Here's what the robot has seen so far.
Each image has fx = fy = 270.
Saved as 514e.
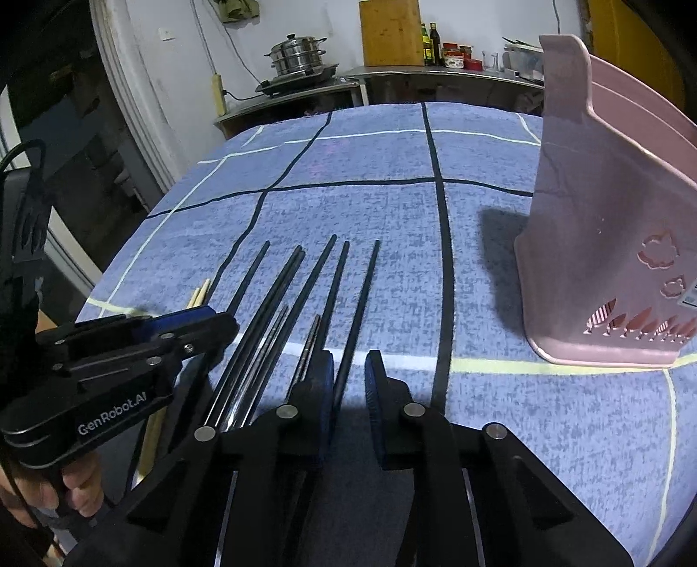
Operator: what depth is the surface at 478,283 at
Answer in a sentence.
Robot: Its depth is about 13.9cm.
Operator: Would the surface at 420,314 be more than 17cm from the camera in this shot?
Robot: no
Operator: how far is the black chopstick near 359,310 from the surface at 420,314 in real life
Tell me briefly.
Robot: Close to 3.2cm.
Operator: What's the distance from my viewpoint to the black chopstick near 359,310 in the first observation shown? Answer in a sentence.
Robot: The black chopstick near 359,310 in the first observation shown sits about 14.6cm away.
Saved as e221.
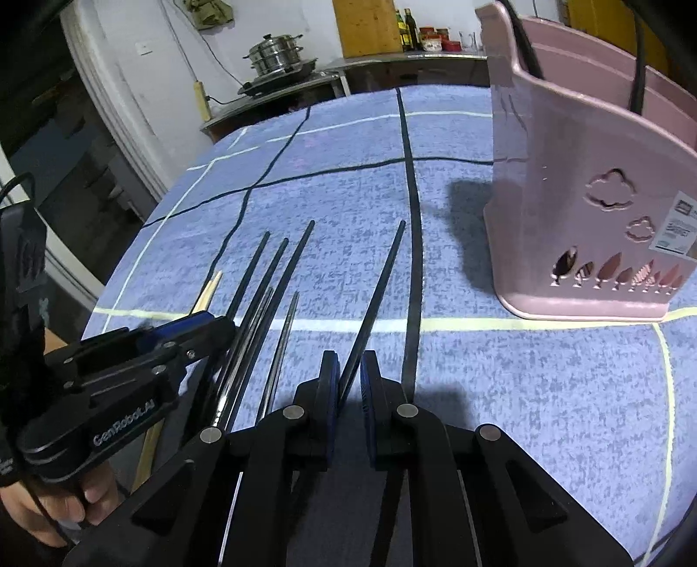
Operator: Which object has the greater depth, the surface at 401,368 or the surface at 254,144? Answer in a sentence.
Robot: That would be the surface at 254,144.
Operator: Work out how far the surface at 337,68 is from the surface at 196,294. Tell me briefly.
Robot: roughly 109.3cm
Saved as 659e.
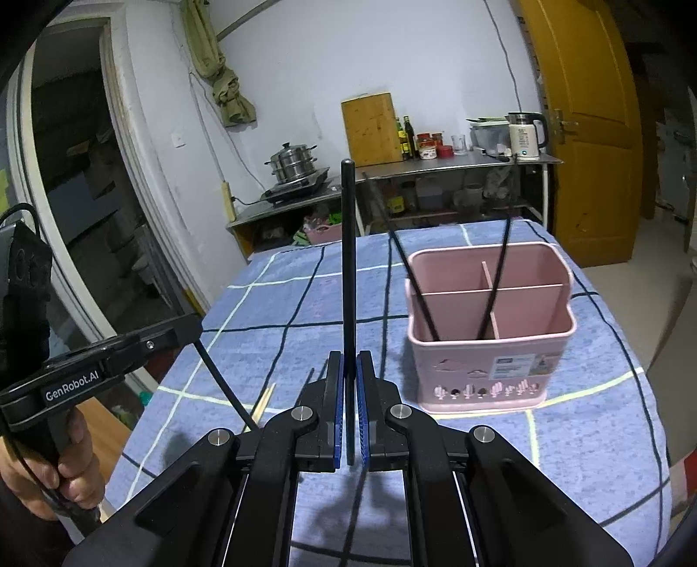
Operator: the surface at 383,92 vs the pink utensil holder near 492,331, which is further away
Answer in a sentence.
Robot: The surface at 383,92 is further away.
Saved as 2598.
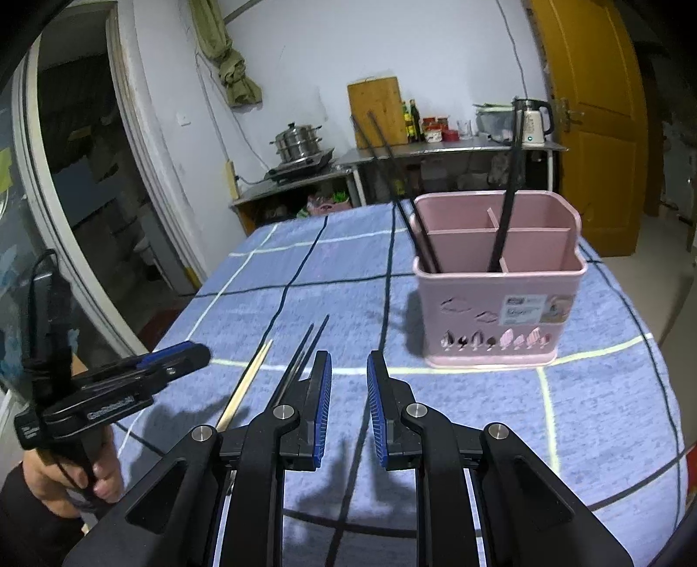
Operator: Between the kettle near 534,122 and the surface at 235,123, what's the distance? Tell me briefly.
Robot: About 168.9cm, straight-line.
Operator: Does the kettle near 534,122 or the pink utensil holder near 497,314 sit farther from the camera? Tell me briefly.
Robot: The kettle, by depth.
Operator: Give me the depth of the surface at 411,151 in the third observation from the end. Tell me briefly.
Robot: About 22.3cm.
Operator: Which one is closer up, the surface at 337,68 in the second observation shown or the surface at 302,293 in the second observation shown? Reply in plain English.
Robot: Going with the surface at 302,293 in the second observation shown.
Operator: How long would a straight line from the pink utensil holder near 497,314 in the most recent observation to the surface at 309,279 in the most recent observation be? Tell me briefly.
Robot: 30.7cm
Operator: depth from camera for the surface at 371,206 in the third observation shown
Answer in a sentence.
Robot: The surface at 371,206 in the third observation shown sits about 150.7cm away.
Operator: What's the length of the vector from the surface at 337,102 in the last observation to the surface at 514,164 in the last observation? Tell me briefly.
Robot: Roughly 160.5cm in a straight line.
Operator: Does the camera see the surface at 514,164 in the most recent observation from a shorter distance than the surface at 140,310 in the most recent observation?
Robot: yes
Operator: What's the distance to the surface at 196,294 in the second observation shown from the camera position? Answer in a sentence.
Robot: It's roughly 19.3cm from the lens.
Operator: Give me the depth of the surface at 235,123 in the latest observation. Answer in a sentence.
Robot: Its depth is about 135.8cm.
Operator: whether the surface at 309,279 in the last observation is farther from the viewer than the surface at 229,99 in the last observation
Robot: no
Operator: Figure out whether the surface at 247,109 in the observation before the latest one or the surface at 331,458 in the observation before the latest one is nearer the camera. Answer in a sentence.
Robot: It looks like the surface at 331,458 in the observation before the latest one is nearer.
